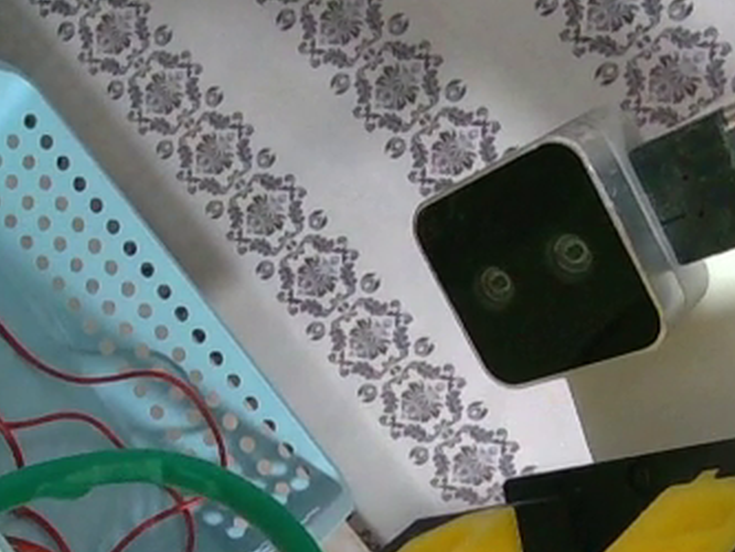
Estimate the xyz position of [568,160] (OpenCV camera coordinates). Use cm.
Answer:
(3.4, -1.9, 14.9)

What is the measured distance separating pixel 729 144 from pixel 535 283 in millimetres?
40

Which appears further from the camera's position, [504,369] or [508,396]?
[508,396]

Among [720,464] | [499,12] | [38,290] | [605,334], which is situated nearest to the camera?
[720,464]

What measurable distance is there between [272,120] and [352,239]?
0.10m

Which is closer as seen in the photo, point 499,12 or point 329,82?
point 499,12

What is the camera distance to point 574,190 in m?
0.15

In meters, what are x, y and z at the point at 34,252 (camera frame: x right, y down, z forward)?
(-0.182, -0.012, 0.472)

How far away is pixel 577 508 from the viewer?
0.521 ft

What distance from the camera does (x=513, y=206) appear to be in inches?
6.23

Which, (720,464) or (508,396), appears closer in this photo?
(720,464)

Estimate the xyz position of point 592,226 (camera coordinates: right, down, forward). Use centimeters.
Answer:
(3.8, -0.8, 15.1)

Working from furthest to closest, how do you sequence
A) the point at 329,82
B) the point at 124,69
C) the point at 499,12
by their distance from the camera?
the point at 124,69, the point at 329,82, the point at 499,12

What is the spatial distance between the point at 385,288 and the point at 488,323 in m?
0.46

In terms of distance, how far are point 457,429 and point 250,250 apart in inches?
7.96

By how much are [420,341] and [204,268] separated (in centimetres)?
17.5

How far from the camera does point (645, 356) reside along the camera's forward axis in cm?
16.5

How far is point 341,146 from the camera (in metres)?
0.62

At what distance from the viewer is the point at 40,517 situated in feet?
1.20

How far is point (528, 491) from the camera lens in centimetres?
16.7

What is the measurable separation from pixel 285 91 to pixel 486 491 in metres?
0.32

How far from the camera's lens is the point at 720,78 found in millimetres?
552

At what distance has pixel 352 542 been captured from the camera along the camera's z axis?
56.3 centimetres
